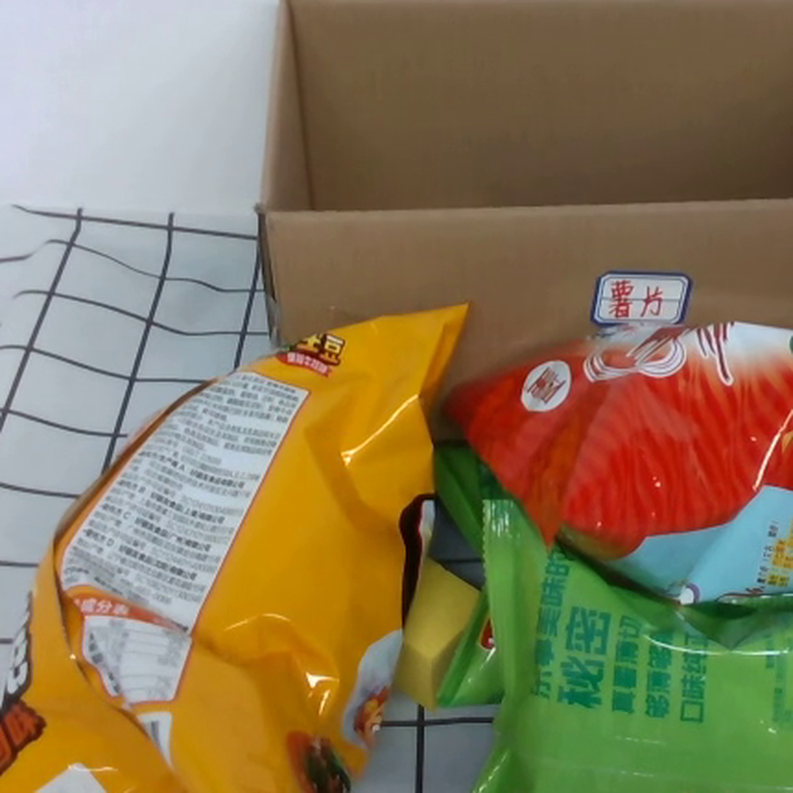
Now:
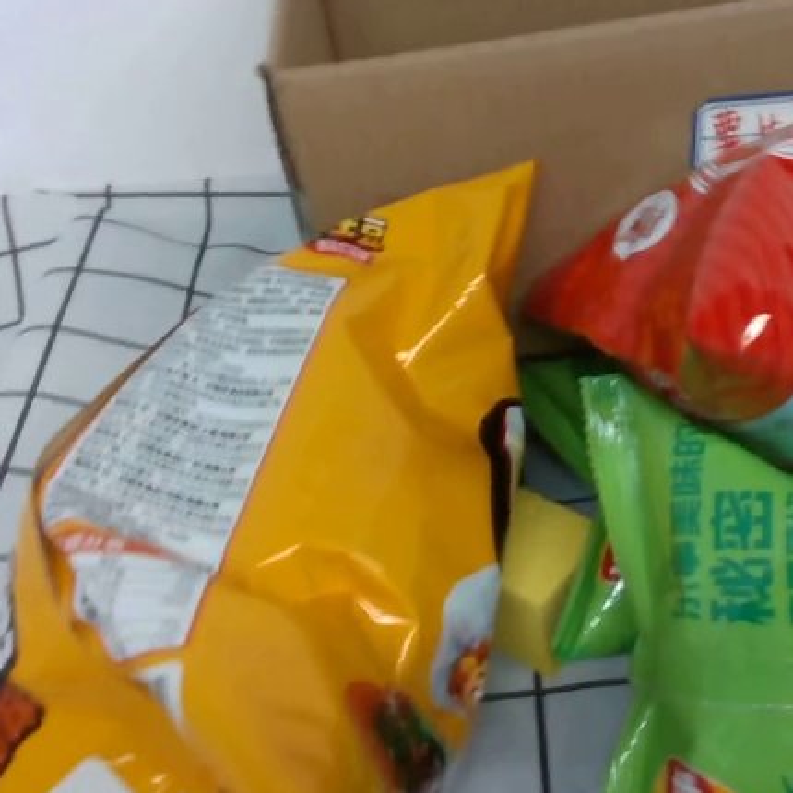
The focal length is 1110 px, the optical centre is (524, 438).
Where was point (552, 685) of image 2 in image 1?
[431, 718]
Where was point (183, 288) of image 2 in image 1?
[143, 319]
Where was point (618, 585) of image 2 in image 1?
[492, 652]
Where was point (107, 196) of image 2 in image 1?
[78, 219]
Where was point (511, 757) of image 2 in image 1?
[395, 773]
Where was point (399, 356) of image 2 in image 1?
[343, 455]
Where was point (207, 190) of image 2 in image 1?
[170, 224]
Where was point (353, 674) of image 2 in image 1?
[291, 724]
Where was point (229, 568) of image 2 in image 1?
[201, 629]
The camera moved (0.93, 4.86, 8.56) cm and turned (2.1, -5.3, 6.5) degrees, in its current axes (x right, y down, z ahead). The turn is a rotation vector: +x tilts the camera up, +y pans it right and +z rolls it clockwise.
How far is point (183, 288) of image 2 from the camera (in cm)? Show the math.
Match in image 1: (143, 319)
Lens distortion: small
Corrected for the turn = (143, 319) rotated by (-2.1, 5.3, -6.5) degrees = (247, 399)
Disparity in y = 399 - 288 = 111 px
Pixels from centre = 399 - 438 = -39 px
Depth = (focal length · move down - pixels from centre · move ahead) / disparity = (1110 · 4.86 - (-39) · 8.56) / 111 = (5394.6 - (-333.84)) / 111 = 5728.44 / 111 = 51.6 cm
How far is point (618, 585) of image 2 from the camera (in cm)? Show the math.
Match in image 1: (492, 652)
Lens distortion: small
Corrected for the turn = (492, 652) rotated by (-2.1, 5.3, -6.5) degrees = (622, 692)
Disparity in y = 692 - 585 = 107 px
Pixels from centre = 692 - 438 = 254 px
Depth = (focal length · move down - pixels from centre · move ahead) / disparity = (1110 · 4.86 - 254 · 8.56) / 107 = (5394.6 - 2174.24) / 107 = 3220.36 / 107 = 30.1 cm
